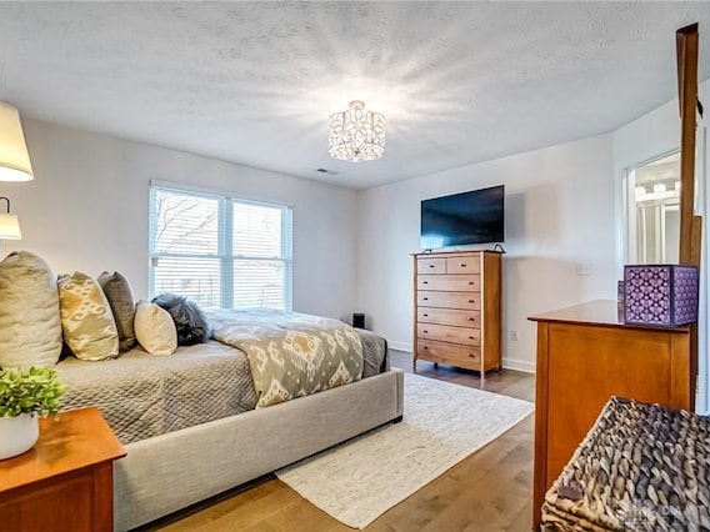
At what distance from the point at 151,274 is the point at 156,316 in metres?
2.26

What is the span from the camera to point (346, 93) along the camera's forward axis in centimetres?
269

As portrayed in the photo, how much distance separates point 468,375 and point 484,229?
166cm

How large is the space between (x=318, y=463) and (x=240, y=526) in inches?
23.3

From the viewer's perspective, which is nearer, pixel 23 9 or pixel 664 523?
pixel 664 523

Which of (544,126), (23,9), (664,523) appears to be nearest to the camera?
(664,523)

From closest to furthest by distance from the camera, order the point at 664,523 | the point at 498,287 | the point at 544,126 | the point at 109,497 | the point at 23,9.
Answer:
1. the point at 664,523
2. the point at 109,497
3. the point at 23,9
4. the point at 544,126
5. the point at 498,287

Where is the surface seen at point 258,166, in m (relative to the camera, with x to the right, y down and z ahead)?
(-1.24, -1.28, 4.67)

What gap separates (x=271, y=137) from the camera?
363 cm

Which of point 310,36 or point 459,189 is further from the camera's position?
point 459,189

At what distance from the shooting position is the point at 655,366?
130 centimetres

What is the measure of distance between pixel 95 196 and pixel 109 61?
1.71m

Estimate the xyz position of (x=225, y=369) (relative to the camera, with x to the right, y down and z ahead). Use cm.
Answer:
(-67, 53, 187)

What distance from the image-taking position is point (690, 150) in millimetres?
1599

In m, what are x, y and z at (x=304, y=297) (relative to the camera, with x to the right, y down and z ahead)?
(-0.73, 0.46, 5.23)

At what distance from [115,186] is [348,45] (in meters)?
2.88

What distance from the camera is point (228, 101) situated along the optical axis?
112 inches

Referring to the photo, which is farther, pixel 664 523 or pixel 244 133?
pixel 244 133

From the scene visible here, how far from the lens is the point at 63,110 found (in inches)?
119

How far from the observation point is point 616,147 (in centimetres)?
343

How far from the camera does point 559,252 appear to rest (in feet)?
12.7

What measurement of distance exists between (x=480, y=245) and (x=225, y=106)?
3131 mm

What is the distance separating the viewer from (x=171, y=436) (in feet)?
5.37
